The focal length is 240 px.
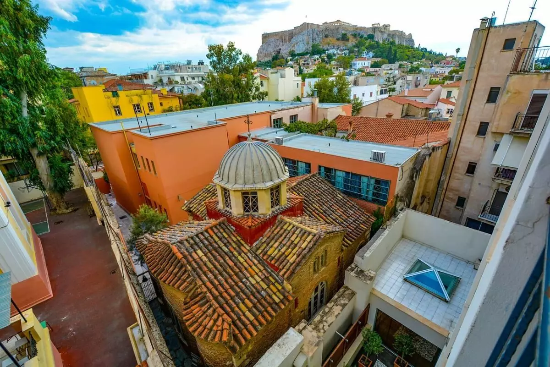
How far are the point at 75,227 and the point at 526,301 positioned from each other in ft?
72.3

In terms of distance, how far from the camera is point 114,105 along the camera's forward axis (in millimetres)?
32688

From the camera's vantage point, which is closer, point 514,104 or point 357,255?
point 357,255

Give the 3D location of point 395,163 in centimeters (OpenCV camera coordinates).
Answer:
(652, -109, 1302)

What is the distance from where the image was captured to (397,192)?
1305cm

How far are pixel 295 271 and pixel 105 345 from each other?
8.55 m

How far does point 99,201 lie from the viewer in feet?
53.0

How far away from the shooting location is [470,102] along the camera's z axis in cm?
1494

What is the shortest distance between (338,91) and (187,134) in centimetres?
3266

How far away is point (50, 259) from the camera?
1405cm

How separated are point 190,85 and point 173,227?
2105 inches

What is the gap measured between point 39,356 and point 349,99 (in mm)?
47060

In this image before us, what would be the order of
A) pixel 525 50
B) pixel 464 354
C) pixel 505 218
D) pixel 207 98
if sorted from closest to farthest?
pixel 464 354 → pixel 505 218 → pixel 525 50 → pixel 207 98

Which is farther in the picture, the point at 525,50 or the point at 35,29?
the point at 35,29

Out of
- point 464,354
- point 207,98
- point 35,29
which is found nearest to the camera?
point 464,354

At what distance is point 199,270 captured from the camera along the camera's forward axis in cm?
849

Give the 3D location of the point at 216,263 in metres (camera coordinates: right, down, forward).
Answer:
(-2.15, 2.94, 8.89)

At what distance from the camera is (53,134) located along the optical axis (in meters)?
17.6

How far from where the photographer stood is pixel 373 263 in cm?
1108

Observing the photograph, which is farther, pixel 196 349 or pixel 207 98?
pixel 207 98

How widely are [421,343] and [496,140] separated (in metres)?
12.2

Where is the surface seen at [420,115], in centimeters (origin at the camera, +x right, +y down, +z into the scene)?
(2094, -973, 3459)

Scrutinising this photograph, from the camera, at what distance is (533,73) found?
40.0 ft
